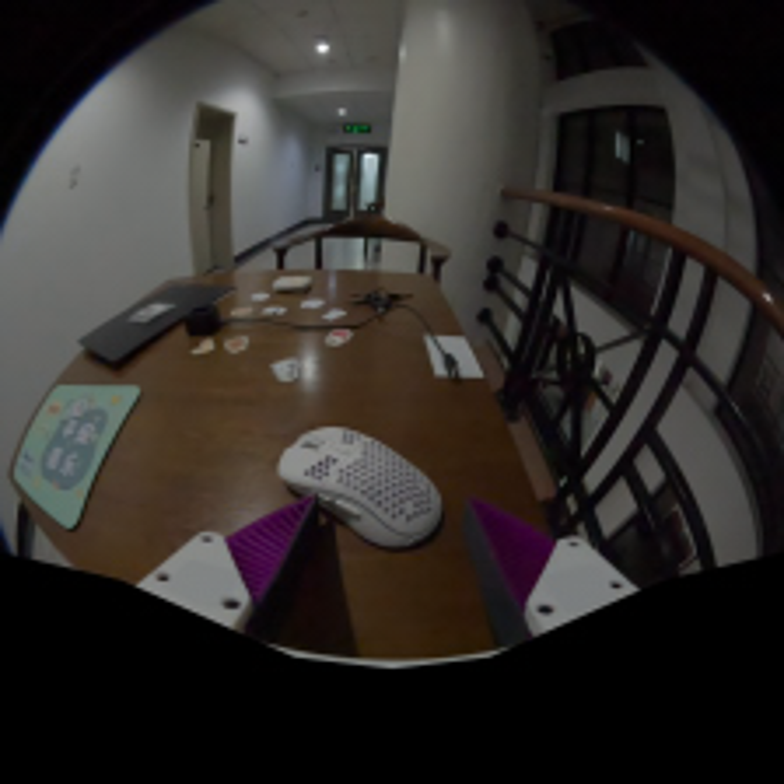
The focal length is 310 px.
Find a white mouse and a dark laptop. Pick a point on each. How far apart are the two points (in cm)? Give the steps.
White mouse: at (355, 477), depth: about 18.5 cm
Dark laptop: at (138, 337), depth: about 35.1 cm
Offset in the image plane: about 40.6 cm
Depth offset = 35.1 - 18.5 = 16.6 cm
Distance = sqrt(offset in the image plane^2 + depth offset^2) = sqrt(40.6^2 + 16.6^2) = 43.9 cm
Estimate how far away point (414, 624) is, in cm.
14.1
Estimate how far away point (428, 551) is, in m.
0.184
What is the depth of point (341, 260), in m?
3.535
